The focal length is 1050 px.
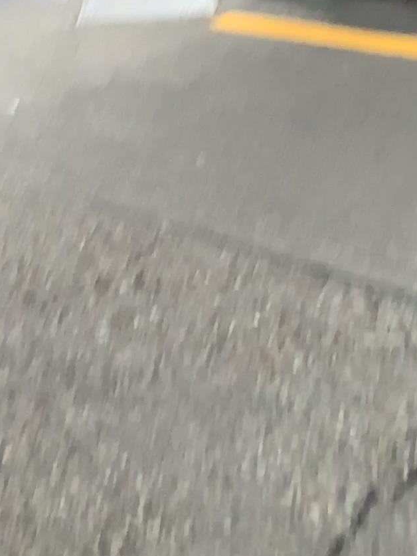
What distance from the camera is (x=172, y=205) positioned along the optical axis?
3419 millimetres

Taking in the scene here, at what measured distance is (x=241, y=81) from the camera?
4390 mm

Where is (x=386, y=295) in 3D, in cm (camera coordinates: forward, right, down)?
(282, 47, 4)

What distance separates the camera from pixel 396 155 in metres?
3.60

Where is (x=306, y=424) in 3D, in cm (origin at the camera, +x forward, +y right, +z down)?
(239, 22, 32)

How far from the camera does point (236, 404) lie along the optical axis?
8.13 ft

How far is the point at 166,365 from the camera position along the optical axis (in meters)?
2.64

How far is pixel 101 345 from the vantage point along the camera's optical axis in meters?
2.74

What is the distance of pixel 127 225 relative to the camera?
332cm

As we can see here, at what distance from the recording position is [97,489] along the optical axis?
2270mm

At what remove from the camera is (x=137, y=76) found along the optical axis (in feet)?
15.0
